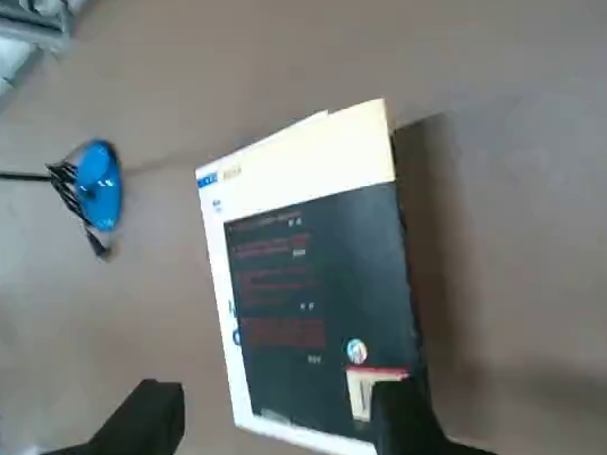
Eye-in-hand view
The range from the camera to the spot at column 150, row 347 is 24.2 inches.
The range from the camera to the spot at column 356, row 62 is 13.1 inches.
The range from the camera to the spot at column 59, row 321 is 36.6 inches.
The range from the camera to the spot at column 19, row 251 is 44.6 inches.
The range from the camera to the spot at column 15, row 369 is 50.8 inches.
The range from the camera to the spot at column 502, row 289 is 10.3 inches.
